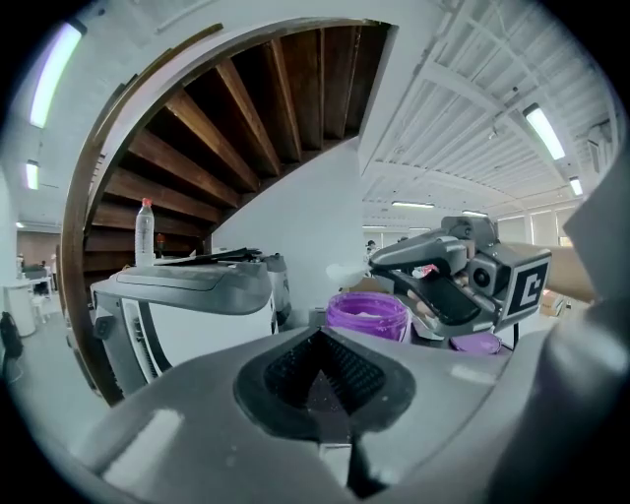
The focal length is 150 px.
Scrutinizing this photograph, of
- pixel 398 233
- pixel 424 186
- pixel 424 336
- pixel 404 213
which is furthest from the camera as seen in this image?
pixel 398 233

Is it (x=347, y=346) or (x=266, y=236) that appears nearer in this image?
(x=347, y=346)

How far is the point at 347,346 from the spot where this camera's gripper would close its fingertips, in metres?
0.035

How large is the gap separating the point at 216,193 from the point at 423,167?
9.684 ft

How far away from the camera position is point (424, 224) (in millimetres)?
3930

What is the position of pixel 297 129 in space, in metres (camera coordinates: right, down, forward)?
(-0.151, -1.060, 1.053)

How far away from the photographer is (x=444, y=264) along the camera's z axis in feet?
0.424

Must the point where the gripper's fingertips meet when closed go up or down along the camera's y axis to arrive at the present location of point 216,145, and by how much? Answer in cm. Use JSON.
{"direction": "up", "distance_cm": 72.1}

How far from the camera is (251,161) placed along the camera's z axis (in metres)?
1.099

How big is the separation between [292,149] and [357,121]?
0.799 metres

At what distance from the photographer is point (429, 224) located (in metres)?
3.947

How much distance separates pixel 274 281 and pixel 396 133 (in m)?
2.070

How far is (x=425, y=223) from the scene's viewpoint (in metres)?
3.905

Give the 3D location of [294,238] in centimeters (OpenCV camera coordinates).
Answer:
(-20.5, -14.6, 146.3)

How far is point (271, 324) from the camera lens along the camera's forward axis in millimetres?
467

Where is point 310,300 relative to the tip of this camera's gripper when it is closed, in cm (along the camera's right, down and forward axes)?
(-5.8, 43.5, 138.1)

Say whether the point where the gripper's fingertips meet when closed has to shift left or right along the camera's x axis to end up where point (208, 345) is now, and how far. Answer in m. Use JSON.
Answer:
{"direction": "left", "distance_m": 0.255}

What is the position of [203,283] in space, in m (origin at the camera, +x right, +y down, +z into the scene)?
(-0.266, 0.073, 0.302)

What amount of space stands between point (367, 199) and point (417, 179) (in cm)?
138.9

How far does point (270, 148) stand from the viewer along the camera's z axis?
1.042m

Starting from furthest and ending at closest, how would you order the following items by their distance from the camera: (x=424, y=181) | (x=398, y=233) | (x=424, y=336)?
(x=398, y=233)
(x=424, y=181)
(x=424, y=336)

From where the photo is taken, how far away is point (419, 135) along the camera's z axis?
4.276ft

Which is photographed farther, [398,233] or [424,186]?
[398,233]

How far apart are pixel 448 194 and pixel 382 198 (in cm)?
164.3

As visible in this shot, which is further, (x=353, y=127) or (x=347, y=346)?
(x=353, y=127)

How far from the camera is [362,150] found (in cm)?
149.8

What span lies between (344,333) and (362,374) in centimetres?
3.9
